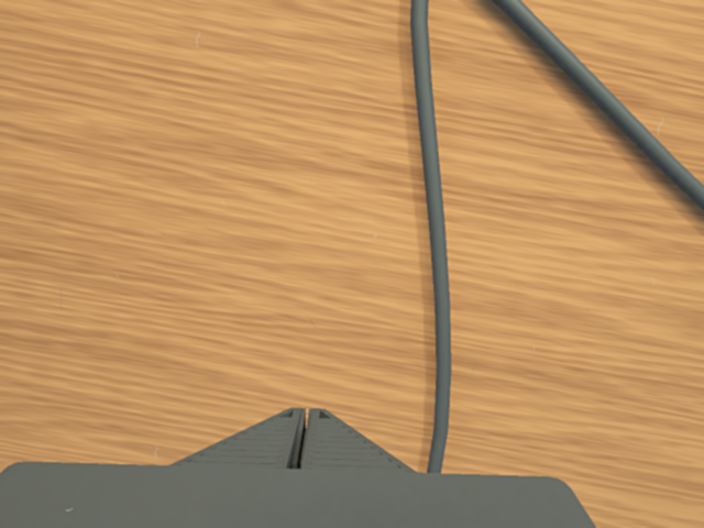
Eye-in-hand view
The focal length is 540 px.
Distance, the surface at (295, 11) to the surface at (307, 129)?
1.7 in

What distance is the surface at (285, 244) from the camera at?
8.7 in

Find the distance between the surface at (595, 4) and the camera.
7.8 in

